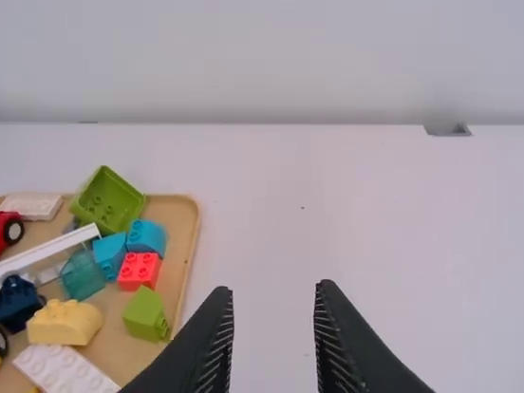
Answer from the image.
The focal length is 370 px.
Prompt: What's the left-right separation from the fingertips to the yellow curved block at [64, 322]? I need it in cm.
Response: 17.1 to the left

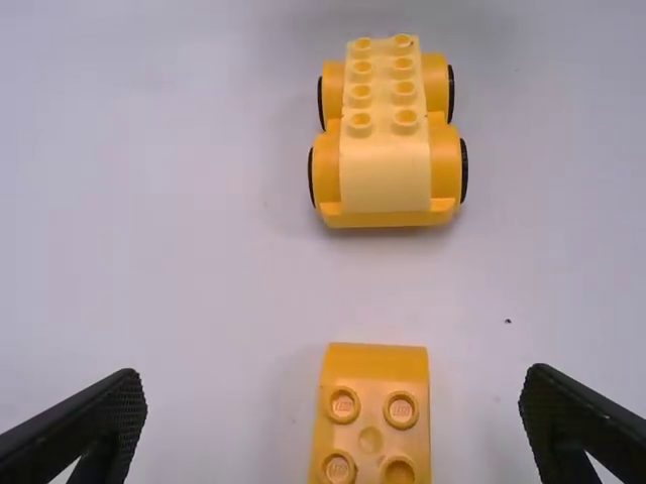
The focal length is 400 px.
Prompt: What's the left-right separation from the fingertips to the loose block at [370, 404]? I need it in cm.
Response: 1.0 to the right

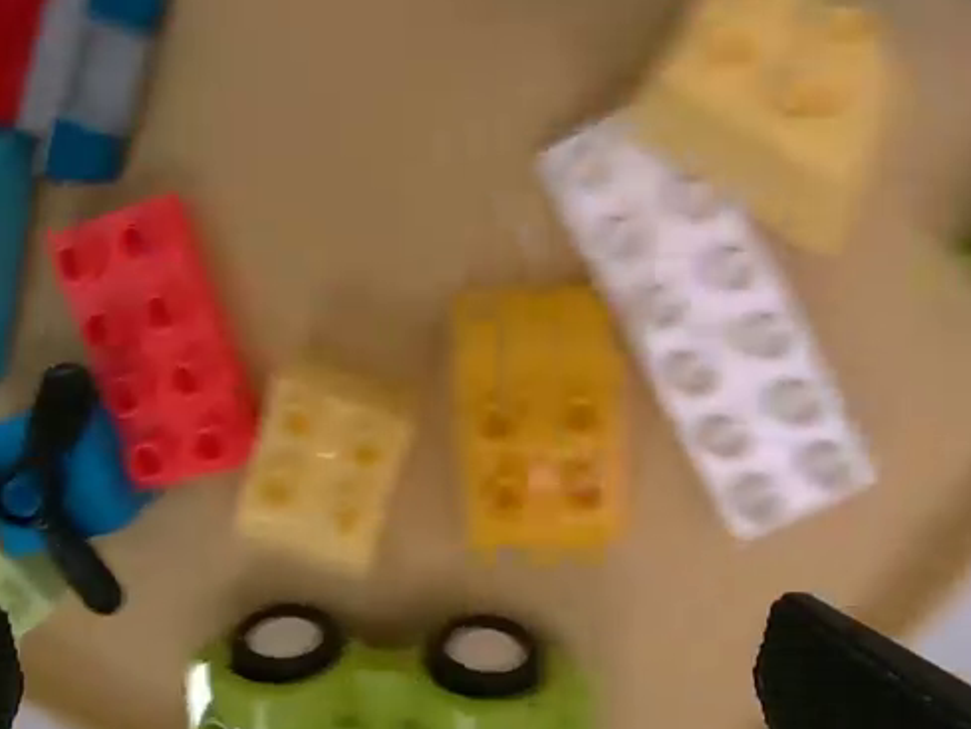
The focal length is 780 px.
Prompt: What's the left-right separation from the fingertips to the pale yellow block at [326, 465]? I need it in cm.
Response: 1.3 to the left

